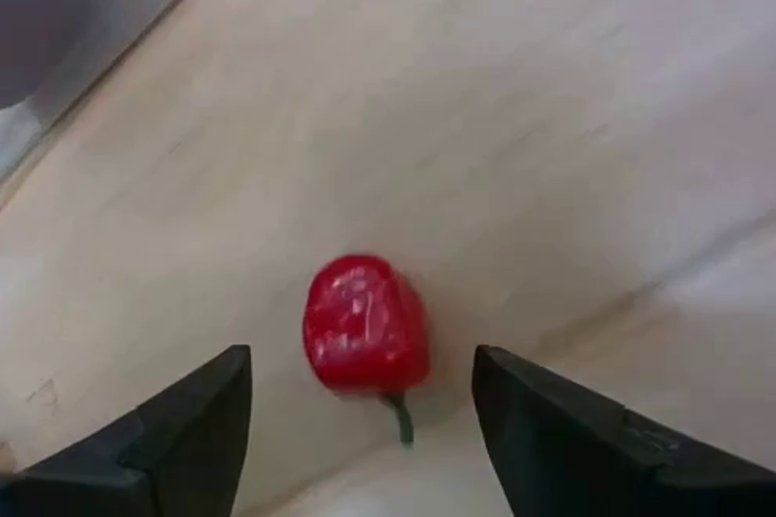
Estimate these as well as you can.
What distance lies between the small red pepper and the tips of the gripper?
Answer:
1 cm.
